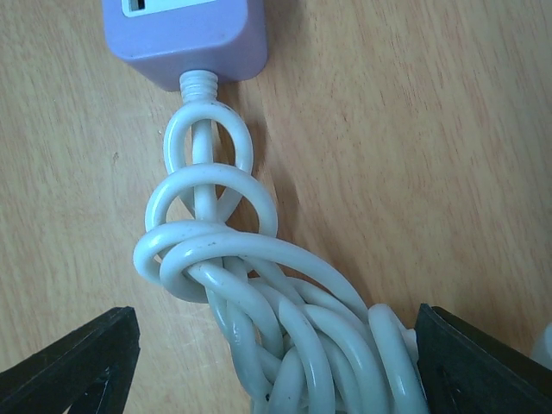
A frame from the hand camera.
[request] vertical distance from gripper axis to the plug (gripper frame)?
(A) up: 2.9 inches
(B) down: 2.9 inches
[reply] (A)
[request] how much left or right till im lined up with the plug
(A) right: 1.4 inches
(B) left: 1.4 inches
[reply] (B)
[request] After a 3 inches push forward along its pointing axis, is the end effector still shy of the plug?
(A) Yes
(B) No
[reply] (B)
